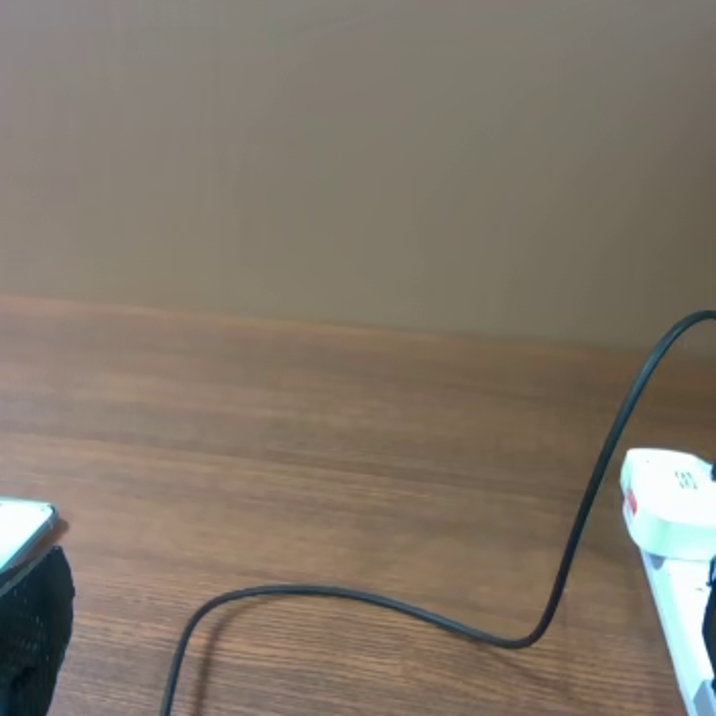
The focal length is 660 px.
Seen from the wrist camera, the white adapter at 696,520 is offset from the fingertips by 15.2 cm right.
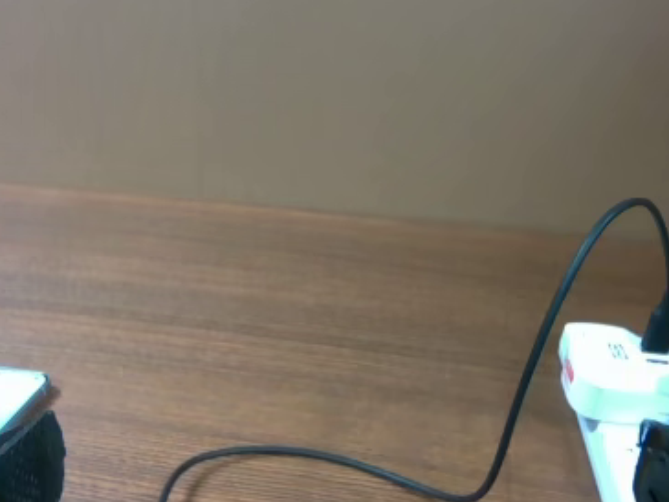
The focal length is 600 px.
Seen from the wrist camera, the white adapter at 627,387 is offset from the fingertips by 15.2 cm right.
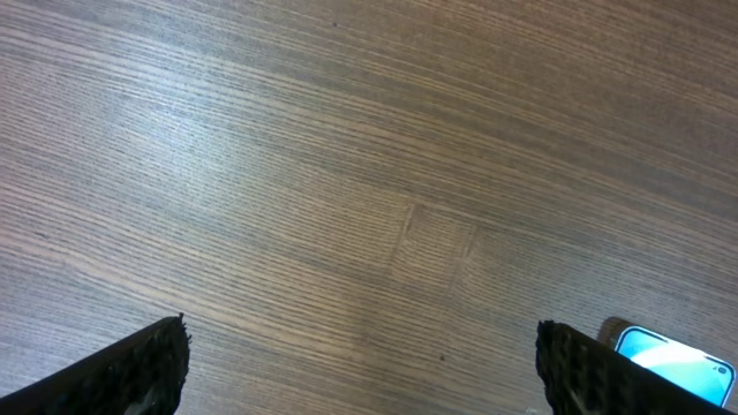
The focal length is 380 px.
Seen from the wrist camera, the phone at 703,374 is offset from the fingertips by 19.0 cm right.
